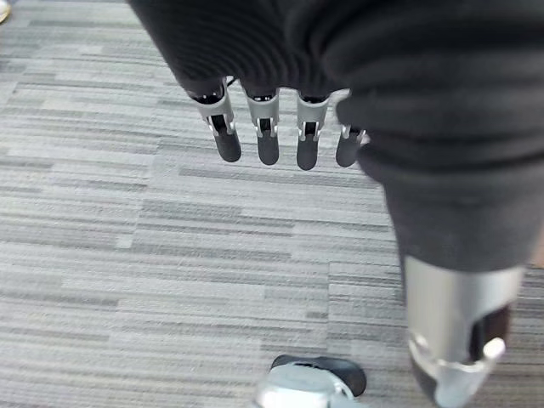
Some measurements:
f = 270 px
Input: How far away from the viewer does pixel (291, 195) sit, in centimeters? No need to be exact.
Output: 60 centimeters
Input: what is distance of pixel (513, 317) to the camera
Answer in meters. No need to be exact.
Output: 0.53 meters
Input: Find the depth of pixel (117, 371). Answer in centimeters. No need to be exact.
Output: 49 centimeters
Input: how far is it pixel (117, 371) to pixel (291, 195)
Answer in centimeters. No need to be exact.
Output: 47 centimeters
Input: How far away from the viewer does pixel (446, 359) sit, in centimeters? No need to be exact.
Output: 8 centimeters
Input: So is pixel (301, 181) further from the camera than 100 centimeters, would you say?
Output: no
